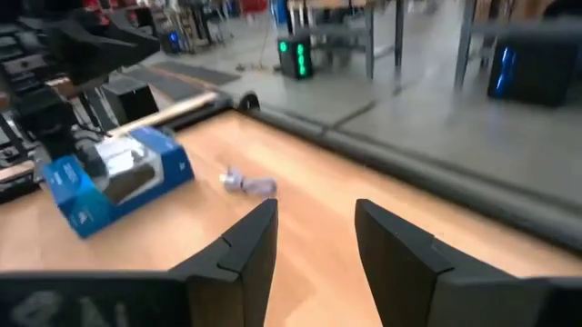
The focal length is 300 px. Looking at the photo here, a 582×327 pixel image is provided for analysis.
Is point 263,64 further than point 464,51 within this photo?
Yes

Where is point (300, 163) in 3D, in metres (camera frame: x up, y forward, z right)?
(-0.001, 0.502, 0.018)

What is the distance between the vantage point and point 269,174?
0.49 metres

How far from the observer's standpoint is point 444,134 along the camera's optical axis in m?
2.11

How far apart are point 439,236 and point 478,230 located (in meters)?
0.04

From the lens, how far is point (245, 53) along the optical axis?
502.8 cm

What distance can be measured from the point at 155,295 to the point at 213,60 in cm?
538.8

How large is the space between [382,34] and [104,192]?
4.12m

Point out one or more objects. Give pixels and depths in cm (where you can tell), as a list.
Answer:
- box (119,177): 43.6 cm
- pale cable (247,184)

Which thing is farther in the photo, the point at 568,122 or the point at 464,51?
the point at 464,51

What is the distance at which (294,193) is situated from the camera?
1.434 feet

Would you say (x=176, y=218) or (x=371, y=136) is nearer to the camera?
(x=176, y=218)

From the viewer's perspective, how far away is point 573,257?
0.28 m

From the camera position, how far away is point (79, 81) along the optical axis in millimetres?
302

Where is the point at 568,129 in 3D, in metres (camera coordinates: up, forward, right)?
(0.226, 1.943, 1.855)

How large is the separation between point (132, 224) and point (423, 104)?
260.2cm

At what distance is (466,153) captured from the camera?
188.6 cm

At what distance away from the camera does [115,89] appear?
2260 mm
